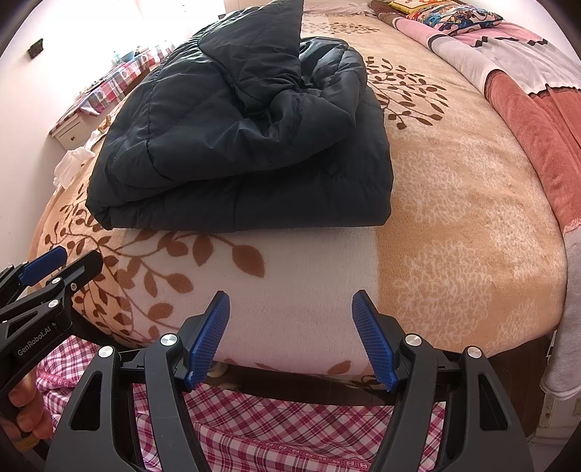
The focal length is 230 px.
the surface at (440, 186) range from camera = 0.20 metres
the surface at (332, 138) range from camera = 0.11 metres
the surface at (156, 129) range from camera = 0.13 metres
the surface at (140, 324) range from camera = 0.18 metres
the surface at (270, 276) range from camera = 0.17 metres
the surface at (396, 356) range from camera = 0.07 metres
